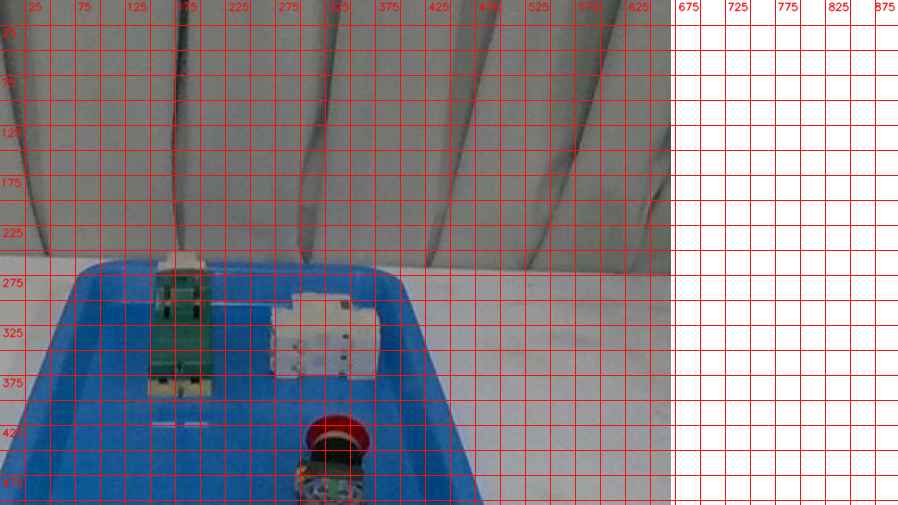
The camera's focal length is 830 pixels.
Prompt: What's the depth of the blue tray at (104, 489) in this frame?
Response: 469 millimeters

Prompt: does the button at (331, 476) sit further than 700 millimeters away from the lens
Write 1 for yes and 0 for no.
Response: 0

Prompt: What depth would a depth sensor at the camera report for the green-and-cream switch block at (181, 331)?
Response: 578 millimeters

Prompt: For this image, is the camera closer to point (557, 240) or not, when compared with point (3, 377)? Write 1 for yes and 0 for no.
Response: 0

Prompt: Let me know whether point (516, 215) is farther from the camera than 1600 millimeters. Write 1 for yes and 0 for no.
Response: 0

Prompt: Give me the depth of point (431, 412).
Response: 524 millimeters

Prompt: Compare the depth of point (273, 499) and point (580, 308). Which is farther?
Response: point (580, 308)

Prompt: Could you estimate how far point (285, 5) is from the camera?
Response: 640 millimeters

